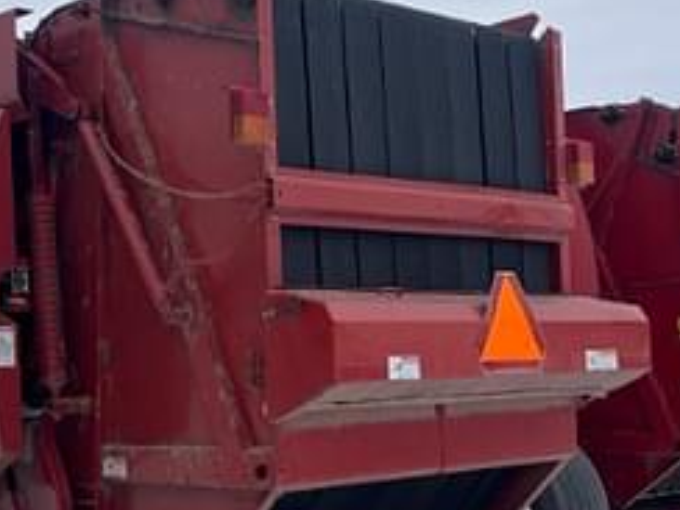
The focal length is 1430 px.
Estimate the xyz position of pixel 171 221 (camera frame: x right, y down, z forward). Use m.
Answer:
(-0.53, -0.10, 4.45)

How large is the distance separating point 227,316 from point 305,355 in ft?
1.25

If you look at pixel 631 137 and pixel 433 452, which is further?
pixel 631 137

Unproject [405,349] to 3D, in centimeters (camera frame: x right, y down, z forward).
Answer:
(18, 26, 399)

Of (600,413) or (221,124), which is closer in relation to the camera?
(221,124)

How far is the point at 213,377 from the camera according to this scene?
424 cm

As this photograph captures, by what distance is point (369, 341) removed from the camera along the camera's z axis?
390 cm

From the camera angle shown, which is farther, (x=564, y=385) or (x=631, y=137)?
(x=631, y=137)

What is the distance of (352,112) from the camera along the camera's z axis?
14.7 ft

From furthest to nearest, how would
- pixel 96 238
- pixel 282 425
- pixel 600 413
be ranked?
pixel 600 413 > pixel 96 238 > pixel 282 425

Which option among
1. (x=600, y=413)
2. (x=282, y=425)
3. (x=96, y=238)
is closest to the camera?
(x=282, y=425)

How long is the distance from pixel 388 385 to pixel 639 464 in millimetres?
3300

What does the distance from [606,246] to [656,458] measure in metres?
1.06

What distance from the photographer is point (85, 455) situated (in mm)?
4805

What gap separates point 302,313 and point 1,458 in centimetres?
148

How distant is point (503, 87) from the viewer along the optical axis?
16.4 feet

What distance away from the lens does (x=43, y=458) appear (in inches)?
192

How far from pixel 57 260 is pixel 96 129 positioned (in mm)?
495

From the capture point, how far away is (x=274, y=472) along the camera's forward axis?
403 cm

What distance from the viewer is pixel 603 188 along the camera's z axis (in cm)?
716

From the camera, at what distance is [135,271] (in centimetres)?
457

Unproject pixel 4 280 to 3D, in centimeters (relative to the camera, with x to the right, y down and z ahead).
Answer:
(-113, 8, 480)

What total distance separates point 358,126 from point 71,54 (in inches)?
42.8
